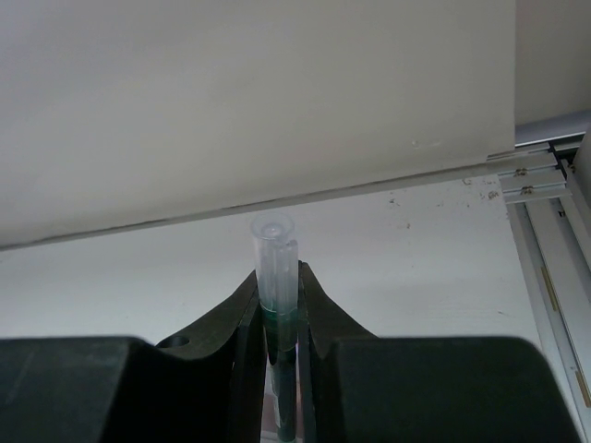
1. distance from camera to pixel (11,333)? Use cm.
53.2 centimetres.
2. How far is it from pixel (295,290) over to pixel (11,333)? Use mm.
613 millimetres.
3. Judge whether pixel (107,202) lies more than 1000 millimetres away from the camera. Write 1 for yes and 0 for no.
0
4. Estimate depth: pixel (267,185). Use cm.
50.9 centimetres.
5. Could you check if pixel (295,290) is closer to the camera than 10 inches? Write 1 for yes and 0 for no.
1
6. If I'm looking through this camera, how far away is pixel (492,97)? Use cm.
36.0 centimetres.
